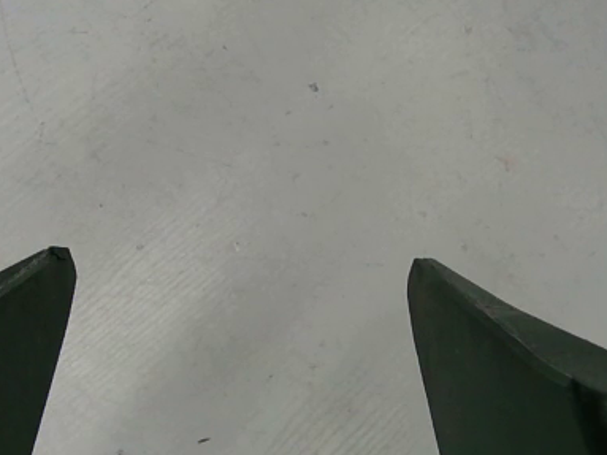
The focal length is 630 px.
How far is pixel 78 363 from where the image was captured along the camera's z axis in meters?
0.293

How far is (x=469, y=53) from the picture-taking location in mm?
344

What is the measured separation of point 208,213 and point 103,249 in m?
0.055

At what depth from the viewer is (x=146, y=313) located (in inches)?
11.83

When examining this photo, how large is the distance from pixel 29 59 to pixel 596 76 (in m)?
0.308

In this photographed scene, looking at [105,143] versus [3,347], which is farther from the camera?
[105,143]

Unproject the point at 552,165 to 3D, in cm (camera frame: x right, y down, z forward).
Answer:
(13.1, -3.3, 33.8)

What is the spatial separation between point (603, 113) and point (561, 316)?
0.373 feet

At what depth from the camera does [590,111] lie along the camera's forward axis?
346 millimetres

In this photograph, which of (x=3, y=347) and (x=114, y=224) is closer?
(x=3, y=347)

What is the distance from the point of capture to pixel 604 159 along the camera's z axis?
0.343 metres

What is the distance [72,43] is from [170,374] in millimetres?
179

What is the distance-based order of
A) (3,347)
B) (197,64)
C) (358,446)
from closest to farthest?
(3,347), (358,446), (197,64)

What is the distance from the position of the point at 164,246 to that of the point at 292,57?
121 millimetres

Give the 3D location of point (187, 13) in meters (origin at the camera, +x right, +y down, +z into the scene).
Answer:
(-0.063, -0.116, 0.328)

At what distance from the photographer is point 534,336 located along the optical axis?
0.322 feet

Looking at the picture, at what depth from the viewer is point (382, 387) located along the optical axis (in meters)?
0.308

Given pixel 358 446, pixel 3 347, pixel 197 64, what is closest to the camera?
pixel 3 347

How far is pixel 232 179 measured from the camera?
1.037 feet

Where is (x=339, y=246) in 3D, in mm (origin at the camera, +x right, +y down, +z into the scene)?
(18, 9, 317)

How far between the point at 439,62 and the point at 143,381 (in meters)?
0.226

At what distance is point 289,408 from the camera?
30.2 cm
